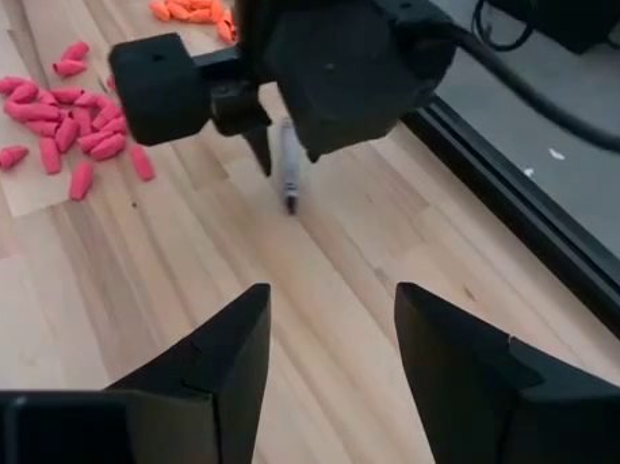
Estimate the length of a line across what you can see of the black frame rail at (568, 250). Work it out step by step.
True size ≈ 3.8 cm
Opposite edges: (551, 271), (586, 231)
Apparent size = √((586 − 551)² + (271 − 231)²) = 53 px
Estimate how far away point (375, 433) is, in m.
0.227
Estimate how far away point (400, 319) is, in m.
0.104
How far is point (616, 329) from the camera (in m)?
0.274
